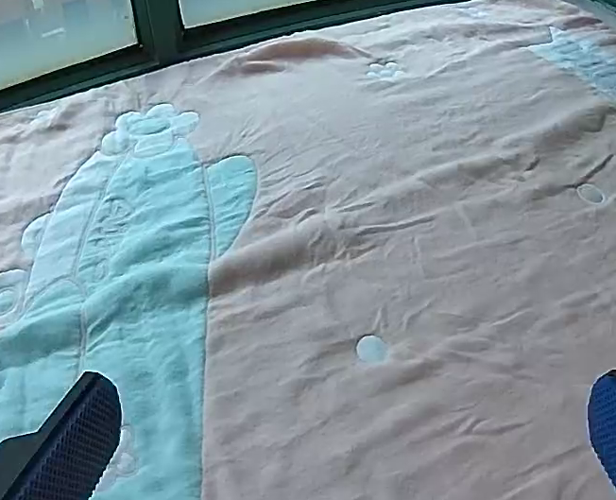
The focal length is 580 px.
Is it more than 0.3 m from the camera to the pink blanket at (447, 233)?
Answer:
yes
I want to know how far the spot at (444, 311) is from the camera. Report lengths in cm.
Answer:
about 36.8 cm
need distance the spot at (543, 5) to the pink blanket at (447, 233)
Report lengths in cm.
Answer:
about 52.2 cm
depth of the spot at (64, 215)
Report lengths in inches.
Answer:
about 18.7 in
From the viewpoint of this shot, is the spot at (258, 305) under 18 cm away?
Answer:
no
